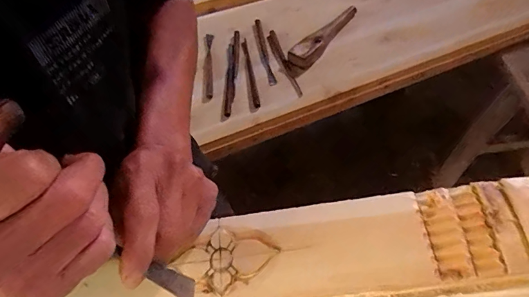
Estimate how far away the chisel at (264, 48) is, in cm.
110.2
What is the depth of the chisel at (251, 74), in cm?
106.3
